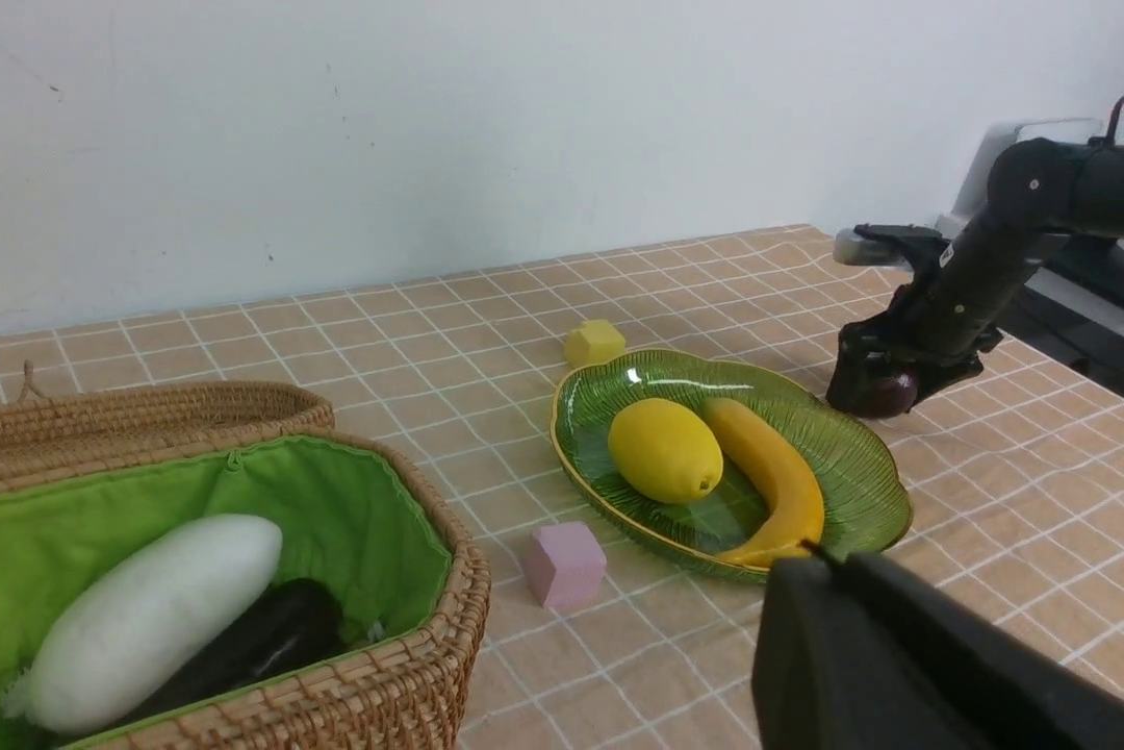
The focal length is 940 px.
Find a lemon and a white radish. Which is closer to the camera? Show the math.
Lemon: at (663, 446), depth ≈ 62.4 cm
White radish: at (178, 592), depth ≈ 42.5 cm
Depths: 42.5 < 62.4
Answer: white radish
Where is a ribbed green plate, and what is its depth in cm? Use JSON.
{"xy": [714, 532], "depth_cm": 64.9}
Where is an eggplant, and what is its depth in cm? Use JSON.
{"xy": [279, 636], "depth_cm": 44.2}
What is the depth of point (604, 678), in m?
0.53
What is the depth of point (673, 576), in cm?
60.9
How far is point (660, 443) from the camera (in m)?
0.63
